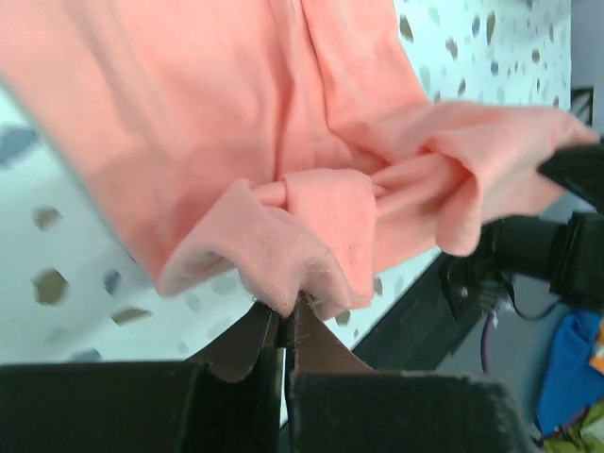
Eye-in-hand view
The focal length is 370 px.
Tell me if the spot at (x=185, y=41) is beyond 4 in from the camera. Yes.
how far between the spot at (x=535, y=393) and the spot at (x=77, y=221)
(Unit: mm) ~717 mm.
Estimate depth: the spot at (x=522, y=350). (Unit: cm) ~54.1 cm.
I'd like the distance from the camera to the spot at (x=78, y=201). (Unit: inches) ~6.3 in.
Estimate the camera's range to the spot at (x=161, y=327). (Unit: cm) ~19.4 cm.
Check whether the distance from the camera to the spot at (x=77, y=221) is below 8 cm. No.
